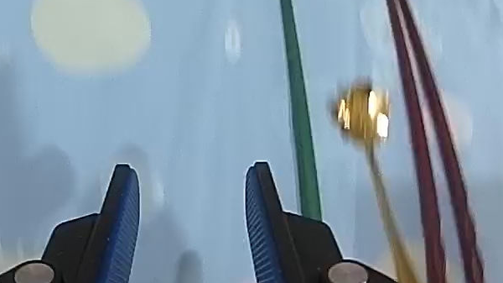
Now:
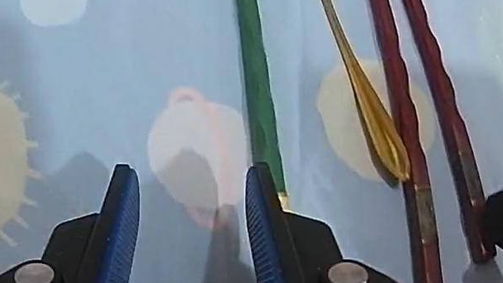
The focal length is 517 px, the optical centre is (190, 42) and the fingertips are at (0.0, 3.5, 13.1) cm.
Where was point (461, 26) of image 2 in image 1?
[495, 196]
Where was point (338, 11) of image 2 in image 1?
[389, 198]
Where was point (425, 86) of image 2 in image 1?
[459, 265]
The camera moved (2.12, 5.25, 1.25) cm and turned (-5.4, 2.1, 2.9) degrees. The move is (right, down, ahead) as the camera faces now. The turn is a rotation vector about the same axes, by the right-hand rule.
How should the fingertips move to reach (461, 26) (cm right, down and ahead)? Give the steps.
Same point in image 1: (495, 196)
Lens distortion: too large to triangulate
Depth by eye ≈ 20.2 cm
Right of the camera ≈ 11.7 cm
Down from the camera ≈ -0.7 cm
Offset = (right, down, depth) - fingertips = (11.7, -0.7, 20.2) - (0.0, 3.5, 13.1) = (11.7, -4.2, 7.1) cm
Would the fingertips close on that exact spot? no
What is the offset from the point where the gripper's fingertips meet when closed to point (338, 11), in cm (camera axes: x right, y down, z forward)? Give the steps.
Same point in image 1: (389, 198)
Lens distortion: too large to triangulate
Depth by eye ≈ 19.3 cm
Right of the camera ≈ 5.7 cm
Down from the camera ≈ -1.2 cm
Offset = (right, down, depth) - fingertips = (5.7, -1.2, 19.3) - (0.0, 3.5, 13.1) = (5.7, -4.7, 6.2) cm
Would the fingertips close on that exact spot? no
